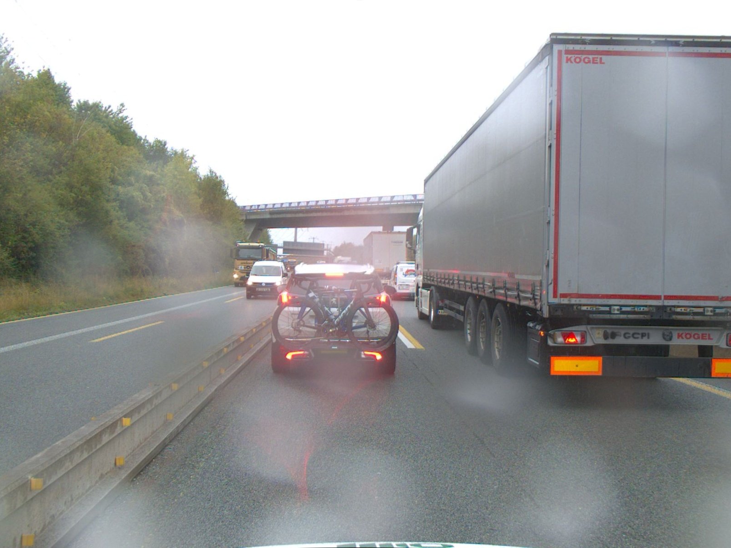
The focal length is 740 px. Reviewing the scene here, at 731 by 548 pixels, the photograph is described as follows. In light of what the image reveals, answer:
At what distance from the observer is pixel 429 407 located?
836cm

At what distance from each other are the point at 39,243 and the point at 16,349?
53.3 feet

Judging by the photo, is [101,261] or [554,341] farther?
[101,261]

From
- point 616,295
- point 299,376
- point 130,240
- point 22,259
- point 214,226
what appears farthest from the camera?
point 214,226

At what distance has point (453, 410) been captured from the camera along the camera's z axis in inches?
321

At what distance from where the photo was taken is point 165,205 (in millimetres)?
52274

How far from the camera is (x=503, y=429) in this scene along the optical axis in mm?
7930

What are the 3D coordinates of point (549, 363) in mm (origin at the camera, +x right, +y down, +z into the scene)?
(1991, 920, 8012)

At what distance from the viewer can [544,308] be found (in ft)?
26.2

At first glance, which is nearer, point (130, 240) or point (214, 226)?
point (130, 240)

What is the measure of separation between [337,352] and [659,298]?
3.88 m

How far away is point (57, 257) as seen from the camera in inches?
1291

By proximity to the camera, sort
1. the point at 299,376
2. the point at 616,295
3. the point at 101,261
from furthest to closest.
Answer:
the point at 101,261, the point at 299,376, the point at 616,295

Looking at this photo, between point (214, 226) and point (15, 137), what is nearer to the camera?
point (15, 137)

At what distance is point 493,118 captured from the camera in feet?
26.3

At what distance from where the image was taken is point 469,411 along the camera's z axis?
322 inches

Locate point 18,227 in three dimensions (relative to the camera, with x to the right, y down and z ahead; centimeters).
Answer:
(-1388, -179, 2938)

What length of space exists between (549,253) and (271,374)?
4619 millimetres

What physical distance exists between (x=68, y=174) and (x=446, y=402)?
32977 millimetres

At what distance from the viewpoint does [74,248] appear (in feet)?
121

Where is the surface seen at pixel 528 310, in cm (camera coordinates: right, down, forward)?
(176, 38, 798)

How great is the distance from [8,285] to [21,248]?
258 centimetres

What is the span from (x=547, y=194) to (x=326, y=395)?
142 inches
